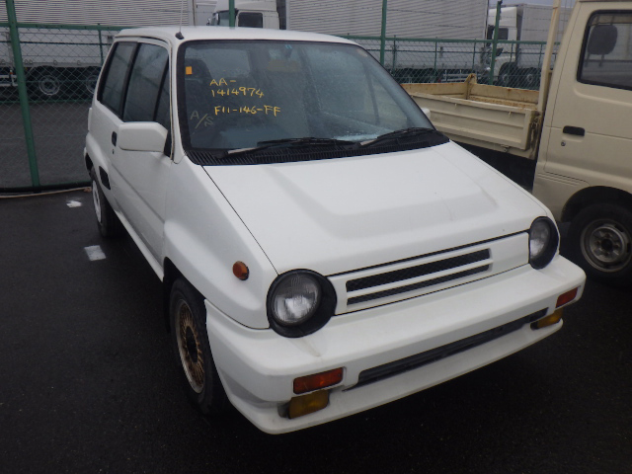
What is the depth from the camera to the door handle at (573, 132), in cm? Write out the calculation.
Opposite edges: (562, 129), (584, 132)
Real span across the line of sight: about 14.4 cm
Apparent span = sqrt((584 - 562)^2 + (132 - 129)^2) = 22 px
Focal length: about 510 px
Distance = focal length * real span / apparent span = 510 * 14.4 / 22 = 333.8 cm
